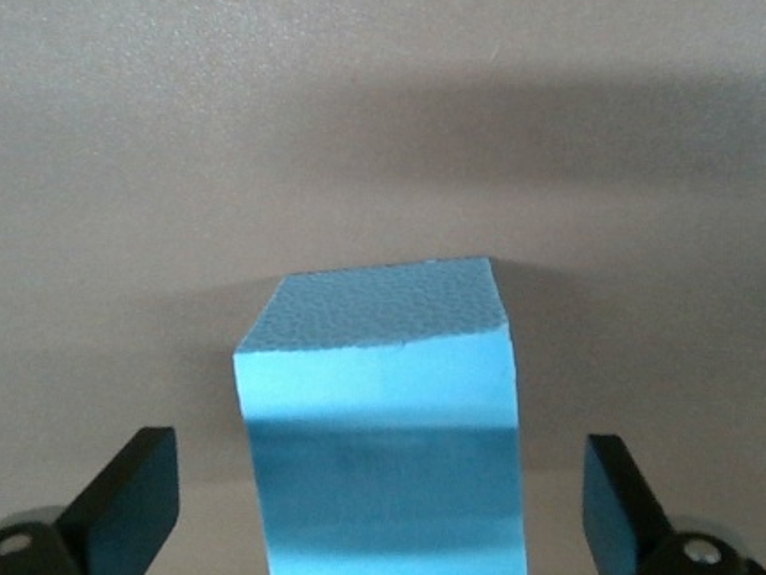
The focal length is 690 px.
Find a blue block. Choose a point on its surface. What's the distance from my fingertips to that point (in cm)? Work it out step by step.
Where the fingertips would meet: pixel (381, 474), depth ~ 16.4 cm
Blue block: pixel (377, 370), depth ~ 13.3 cm
Ahead = object depth - fingertip depth = 13.3 - 16.4 = -3.1 cm
Right of the fingertips ~ 0.1 cm
Down from the fingertips ~ -3.2 cm
Distance = sqrt(ahead**2 + right**2 + down**2) = sqrt((-3.1)**2 + 0.1**2 + (-3.2)**2) = 4.5 cm
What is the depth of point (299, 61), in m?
0.187
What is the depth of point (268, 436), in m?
0.135
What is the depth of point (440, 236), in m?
0.196
